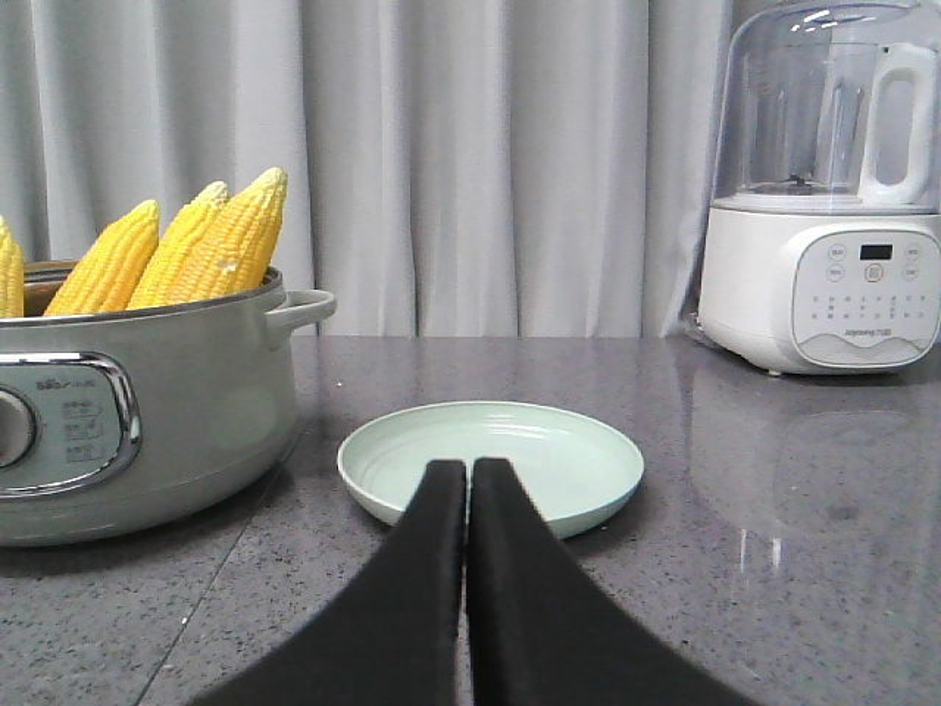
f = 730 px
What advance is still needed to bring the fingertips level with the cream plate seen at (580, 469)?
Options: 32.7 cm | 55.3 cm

32.7 cm

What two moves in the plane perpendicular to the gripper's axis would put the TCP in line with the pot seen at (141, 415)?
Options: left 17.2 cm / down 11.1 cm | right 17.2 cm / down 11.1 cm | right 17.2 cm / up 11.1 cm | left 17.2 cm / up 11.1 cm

left 17.2 cm / down 11.1 cm

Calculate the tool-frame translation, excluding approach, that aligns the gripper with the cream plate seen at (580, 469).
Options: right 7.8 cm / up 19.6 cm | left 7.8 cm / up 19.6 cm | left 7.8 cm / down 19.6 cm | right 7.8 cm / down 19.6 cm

right 7.8 cm / down 19.6 cm

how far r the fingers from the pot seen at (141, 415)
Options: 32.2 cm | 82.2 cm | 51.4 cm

32.2 cm

